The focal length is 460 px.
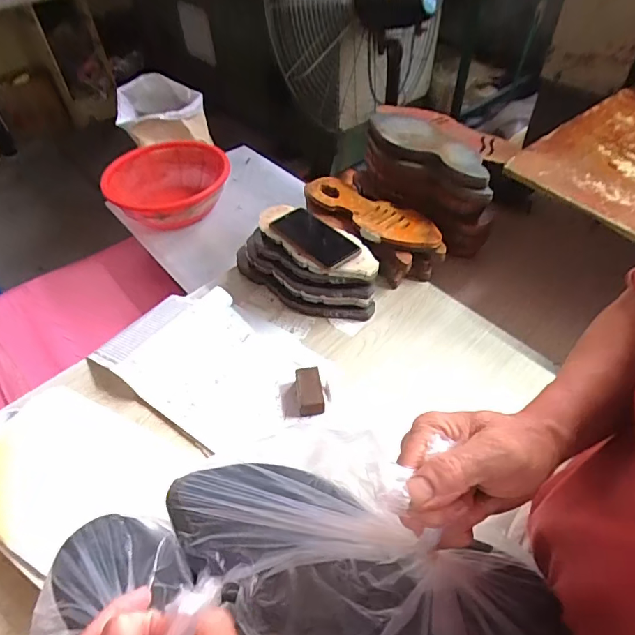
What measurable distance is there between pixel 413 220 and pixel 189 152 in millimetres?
1024

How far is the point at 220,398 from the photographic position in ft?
2.362

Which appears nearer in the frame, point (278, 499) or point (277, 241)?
point (278, 499)

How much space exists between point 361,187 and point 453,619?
792 mm

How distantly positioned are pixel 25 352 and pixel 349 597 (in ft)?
4.728

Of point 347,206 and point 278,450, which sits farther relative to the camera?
point 347,206

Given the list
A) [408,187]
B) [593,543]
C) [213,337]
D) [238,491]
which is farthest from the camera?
[408,187]

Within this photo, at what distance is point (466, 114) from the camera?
7.136ft

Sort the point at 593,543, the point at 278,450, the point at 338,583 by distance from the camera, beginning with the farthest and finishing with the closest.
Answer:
the point at 278,450 > the point at 338,583 > the point at 593,543

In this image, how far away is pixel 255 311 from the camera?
837 millimetres

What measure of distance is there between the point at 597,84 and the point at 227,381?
94.0cm

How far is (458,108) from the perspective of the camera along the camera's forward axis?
219.7cm

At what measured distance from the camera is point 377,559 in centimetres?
30.9

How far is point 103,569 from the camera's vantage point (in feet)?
1.134

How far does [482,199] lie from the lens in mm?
770

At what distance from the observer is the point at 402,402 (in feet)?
2.370

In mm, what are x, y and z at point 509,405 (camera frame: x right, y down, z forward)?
(294, 134, 706)

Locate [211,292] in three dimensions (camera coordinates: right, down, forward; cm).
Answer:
(-19.3, -4.6, 84.4)

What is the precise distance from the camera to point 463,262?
871mm

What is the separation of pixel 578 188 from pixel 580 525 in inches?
23.15

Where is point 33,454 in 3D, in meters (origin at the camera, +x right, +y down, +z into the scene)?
(-0.387, 0.187, 0.630)

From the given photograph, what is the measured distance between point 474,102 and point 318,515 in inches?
94.35

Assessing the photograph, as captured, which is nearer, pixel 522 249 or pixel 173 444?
pixel 173 444
